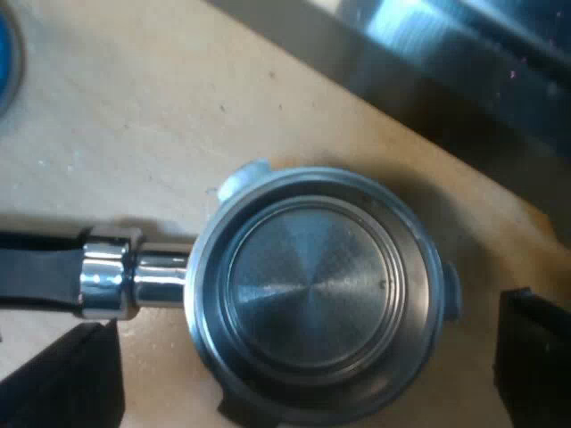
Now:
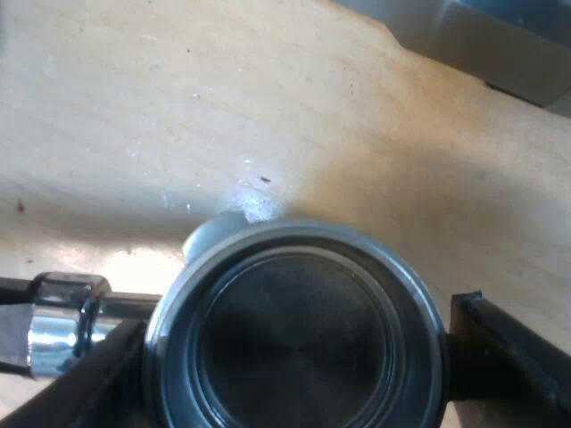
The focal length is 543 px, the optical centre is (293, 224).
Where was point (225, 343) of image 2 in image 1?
moved
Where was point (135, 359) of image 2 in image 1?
on the gripper
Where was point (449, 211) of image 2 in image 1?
out of view
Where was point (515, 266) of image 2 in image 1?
out of view
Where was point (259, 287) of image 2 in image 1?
moved
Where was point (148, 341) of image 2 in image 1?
on the gripper
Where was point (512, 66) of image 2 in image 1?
out of view
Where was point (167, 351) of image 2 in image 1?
on the gripper
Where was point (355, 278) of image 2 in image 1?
moved
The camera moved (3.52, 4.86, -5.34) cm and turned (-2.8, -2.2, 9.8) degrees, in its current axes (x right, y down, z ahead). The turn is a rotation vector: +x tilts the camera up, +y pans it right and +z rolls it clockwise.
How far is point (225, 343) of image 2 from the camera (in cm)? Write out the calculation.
Match in image 1: it moved, so can't triangulate
Estimated depth: about 11.7 cm
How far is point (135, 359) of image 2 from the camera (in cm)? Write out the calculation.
Match in image 1: it moves with the camera, so can't triangulate
Estimated depth: about 9.5 cm
